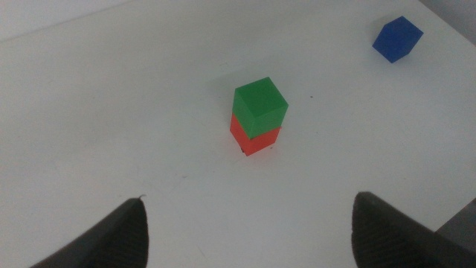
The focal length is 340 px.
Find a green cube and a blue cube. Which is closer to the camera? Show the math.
Green cube: at (260, 104), depth ≈ 40.8 cm
Blue cube: at (400, 34), depth ≈ 56.6 cm
Comparison: 40.8 < 56.6
Closer: green cube
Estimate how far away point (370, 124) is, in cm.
52.5
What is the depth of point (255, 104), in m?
0.41
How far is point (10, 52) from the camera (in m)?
0.55
